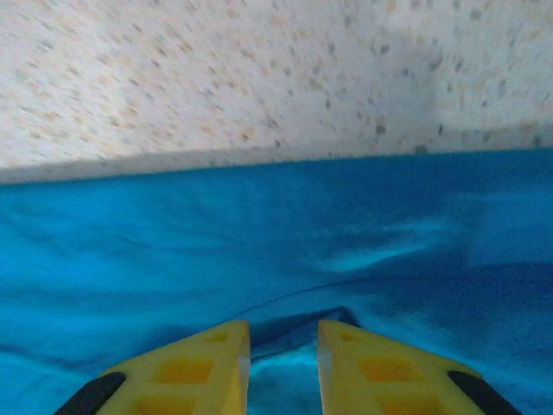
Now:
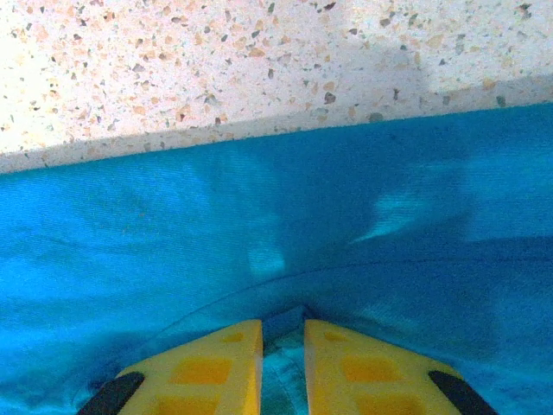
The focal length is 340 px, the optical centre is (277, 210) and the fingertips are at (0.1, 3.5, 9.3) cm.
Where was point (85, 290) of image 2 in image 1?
[149, 285]
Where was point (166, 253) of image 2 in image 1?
[224, 257]
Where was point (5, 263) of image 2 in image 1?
[78, 256]
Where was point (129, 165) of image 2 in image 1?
[196, 178]
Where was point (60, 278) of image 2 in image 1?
[127, 273]
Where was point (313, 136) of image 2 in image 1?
[364, 162]
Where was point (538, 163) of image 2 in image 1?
out of view
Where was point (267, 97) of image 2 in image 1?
[323, 125]
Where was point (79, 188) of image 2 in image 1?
[152, 195]
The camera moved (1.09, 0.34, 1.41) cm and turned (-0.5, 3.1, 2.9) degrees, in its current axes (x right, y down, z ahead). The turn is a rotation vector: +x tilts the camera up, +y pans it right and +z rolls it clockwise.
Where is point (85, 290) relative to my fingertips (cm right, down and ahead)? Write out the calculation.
Match in image 1: (149, 285)
Lens distortion: small
Corrected for the turn = (149, 285) rotated by (0.5, -3.1, -2.9) degrees = (132, 290)
Disparity in x = 132 - 85 = 47 px
Pixels from centre = 132 - 277 = -145 px
Depth = (focal length * move right - pixels from centre * move ahead) / disparity = (340 * 1.09 - (-145) * 1.41) / 47 = (370.6 - (-204.45)) / 47 = 575.05 / 47 = 12.2 cm
Right of the camera = (x - centre x) * depth / focal length = (85 - 277) * 12.2 / 340 = -6.9 cm
Down from the camera = (y - centre y) * depth / focal length = (290 - 210) * 12.2 / 340 = 2.9 cm
From the fingertips = (right, down, depth) - fingertips = (-6.9, 2.9, 12.2) - (0.1, 3.5, 9.3) = (-7.0, -0.6, 2.9) cm
Between the fingers? no
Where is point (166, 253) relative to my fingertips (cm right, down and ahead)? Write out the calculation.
Match in image 1: (224, 257)
Lens distortion: small
Corrected for the turn = (224, 257) rotated by (0.5, -3.1, -2.9) degrees = (207, 258)
Disparity in x = 207 - 166 = 41 px
Pixels from centre = 207 - 277 = -70 px
Depth = (focal length * move right - pixels from centre * move ahead) / disparity = (340 * 1.09 - (-70) * 1.41) / 41 = (370.6 - (-98.7)) / 41 = 469.3 / 41 = 11.4 cm
Right of the camera = (x - centre x) * depth / focal length = (166 - 277) * 11.4 / 340 = -3.7 cm
Down from the camera = (y - centre y) * depth / focal length = (253 - 210) * 11.4 / 340 = 1.4 cm
From the fingertips = (right, down, depth) - fingertips = (-3.7, 1.4, 11.4) - (0.1, 3.5, 9.3) = (-3.8, -2.1, 2.1) cm
Between the fingers? no
